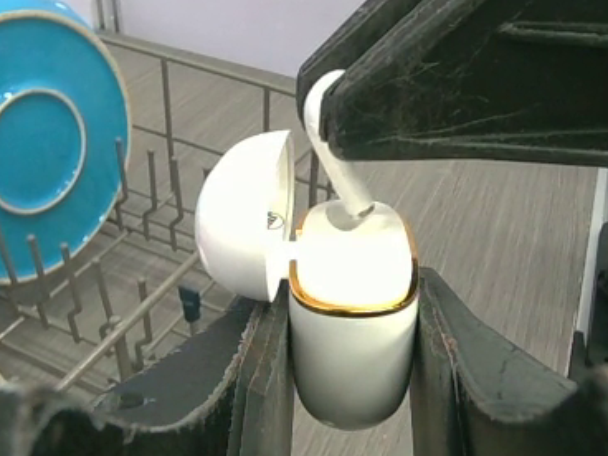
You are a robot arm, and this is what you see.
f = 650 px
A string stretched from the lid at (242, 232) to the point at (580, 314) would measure 48.0 centimetres.
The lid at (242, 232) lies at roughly 10.3 centimetres from the camera.
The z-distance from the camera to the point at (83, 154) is 45.2 centimetres.
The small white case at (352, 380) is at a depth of 11.1 centimetres.
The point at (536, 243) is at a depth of 58.9 centimetres.
